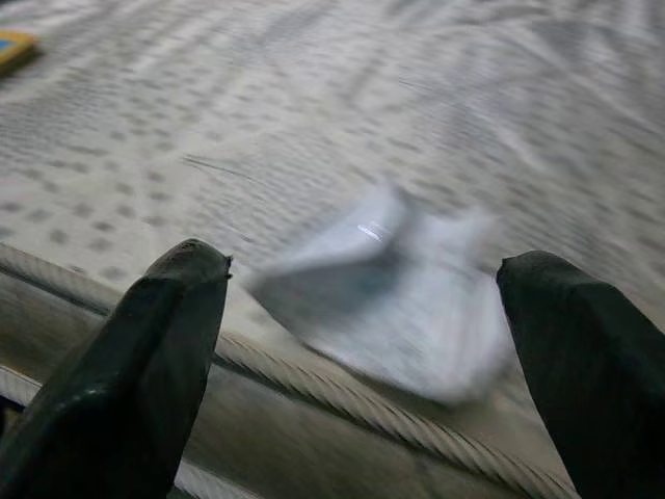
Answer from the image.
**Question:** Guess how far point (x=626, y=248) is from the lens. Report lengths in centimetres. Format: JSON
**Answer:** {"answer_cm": 20}

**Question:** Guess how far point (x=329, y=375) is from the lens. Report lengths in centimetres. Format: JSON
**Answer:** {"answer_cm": 16}

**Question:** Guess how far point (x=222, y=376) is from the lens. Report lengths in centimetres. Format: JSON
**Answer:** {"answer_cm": 17}

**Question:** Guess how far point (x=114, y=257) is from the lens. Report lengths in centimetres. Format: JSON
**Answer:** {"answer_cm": 19}

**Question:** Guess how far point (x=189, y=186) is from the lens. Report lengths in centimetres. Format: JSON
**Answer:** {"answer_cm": 23}

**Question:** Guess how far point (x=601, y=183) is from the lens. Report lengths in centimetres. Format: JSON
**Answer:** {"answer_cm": 23}

